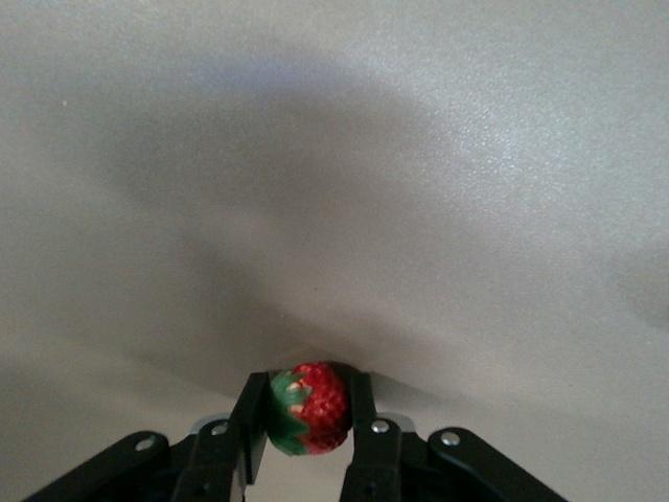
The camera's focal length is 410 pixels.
From the viewpoint of this shot, is the surface at (x=144, y=42) under 11 in away? Answer in JSON.
Answer:
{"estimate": true}
What is the true 3D distance from the surface at (x=144, y=42) to the surface at (x=335, y=288), in inches? Answer in JSON.
Answer:
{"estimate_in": 4}
Next, the distance between the surface at (x=315, y=451) and the surface at (x=399, y=105). Measure in inches. Answer in JSON.
Answer:
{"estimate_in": 5}
Depth to the surface at (x=335, y=288), please. Measure in inches. Answer in JSON.
Answer:
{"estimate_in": 6}
Depth reading at the surface at (x=432, y=98), in inches? Answer in JSON.
Answer:
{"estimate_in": 5}
If I drew a straight line from the surface at (x=433, y=323) to the surface at (x=552, y=152), how long would it be, in inches? Answer in JSON.
Answer:
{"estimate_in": 3}
